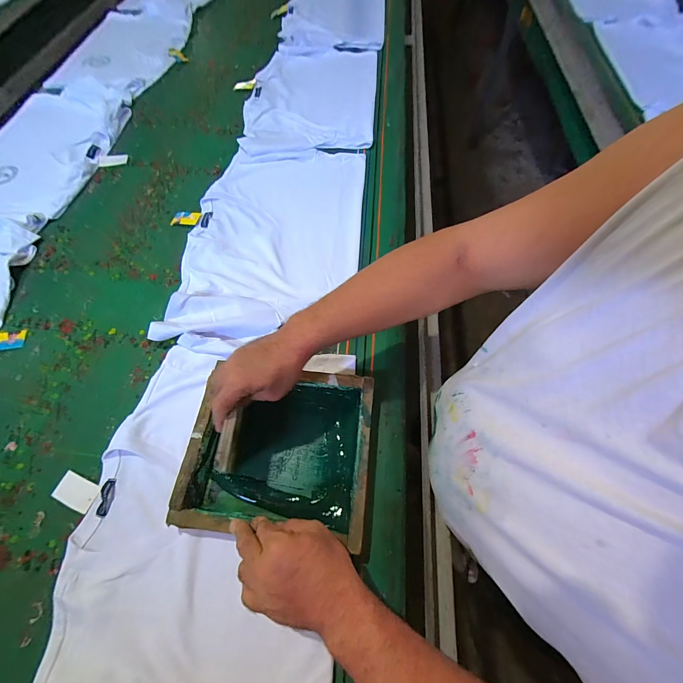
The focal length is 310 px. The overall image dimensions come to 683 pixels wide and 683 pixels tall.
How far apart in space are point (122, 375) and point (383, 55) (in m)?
1.25

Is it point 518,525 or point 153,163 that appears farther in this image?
point 153,163

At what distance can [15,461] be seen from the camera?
1.582 feet

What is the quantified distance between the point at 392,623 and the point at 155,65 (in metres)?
1.52

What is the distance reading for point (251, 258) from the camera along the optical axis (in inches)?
25.64

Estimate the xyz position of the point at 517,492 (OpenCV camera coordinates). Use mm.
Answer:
(155, 133, 272)

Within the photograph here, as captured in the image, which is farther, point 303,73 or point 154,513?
point 303,73

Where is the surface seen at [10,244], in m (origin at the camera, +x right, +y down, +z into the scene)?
(-0.698, -0.205, 0.652)

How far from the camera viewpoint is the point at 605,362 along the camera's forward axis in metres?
0.22

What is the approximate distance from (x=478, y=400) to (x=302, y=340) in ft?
0.71

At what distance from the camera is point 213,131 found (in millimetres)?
858

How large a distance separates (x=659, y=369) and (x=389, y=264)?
271mm

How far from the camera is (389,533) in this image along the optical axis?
1.453 ft

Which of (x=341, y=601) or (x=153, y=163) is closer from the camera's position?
(x=341, y=601)

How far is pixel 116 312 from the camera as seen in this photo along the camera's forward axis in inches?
23.74

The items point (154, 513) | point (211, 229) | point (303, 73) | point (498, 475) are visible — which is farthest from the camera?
point (303, 73)

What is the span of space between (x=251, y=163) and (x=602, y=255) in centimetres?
77.9

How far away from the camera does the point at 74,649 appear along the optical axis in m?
0.37

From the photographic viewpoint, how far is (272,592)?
32.1 centimetres

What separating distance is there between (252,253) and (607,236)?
0.58 metres

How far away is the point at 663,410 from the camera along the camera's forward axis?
7.32 inches

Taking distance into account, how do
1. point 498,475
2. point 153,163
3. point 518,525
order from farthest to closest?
point 153,163
point 498,475
point 518,525

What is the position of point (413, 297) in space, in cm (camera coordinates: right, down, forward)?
(8.8, -5.3, 37.8)
